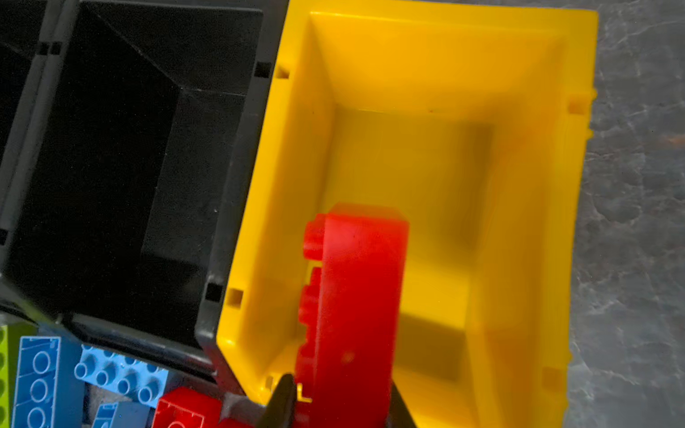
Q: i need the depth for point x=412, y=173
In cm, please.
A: Somewhere near 18.6 cm.
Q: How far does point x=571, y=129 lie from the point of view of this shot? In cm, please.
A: 10.7 cm from the camera.
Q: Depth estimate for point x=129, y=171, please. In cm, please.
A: About 18.8 cm from the camera.
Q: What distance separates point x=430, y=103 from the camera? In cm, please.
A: Point x=430, y=103 sits about 17.1 cm away.
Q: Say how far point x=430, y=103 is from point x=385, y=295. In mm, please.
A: Around 132 mm, point to point.
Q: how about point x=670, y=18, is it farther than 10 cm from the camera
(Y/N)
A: Y
